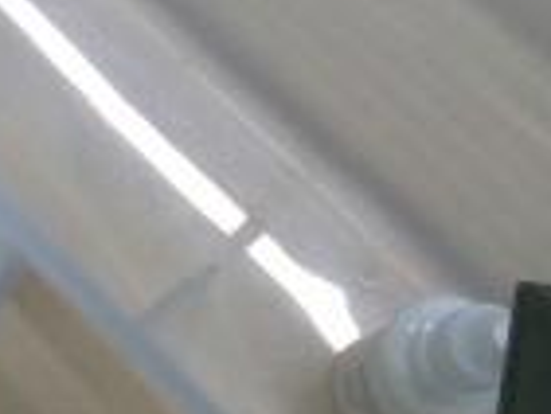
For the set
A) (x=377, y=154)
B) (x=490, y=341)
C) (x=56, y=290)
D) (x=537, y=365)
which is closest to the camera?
(x=537, y=365)

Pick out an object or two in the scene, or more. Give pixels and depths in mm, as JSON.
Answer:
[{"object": "box", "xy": [154, 60], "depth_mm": 258}, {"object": "small white bottle", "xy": [412, 369], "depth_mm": 207}]

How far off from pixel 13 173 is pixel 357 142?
0.101 metres

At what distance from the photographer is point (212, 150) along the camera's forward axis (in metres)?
0.252

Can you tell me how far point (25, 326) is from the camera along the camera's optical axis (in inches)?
9.01

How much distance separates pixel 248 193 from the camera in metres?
0.249

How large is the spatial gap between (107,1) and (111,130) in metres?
0.042

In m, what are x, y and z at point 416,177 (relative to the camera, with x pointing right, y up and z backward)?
(0.040, 0.008, -0.258)

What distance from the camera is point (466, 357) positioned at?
0.193 meters

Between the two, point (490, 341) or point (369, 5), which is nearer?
point (490, 341)

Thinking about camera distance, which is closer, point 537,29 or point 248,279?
point 248,279

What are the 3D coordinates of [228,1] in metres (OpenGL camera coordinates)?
(-0.015, 0.062, -0.267)

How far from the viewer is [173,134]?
0.252 m

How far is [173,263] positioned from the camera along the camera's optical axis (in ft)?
0.788

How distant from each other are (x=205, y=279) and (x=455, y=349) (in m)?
0.076

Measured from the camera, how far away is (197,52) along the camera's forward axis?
0.260 m

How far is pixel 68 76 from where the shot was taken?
252 mm
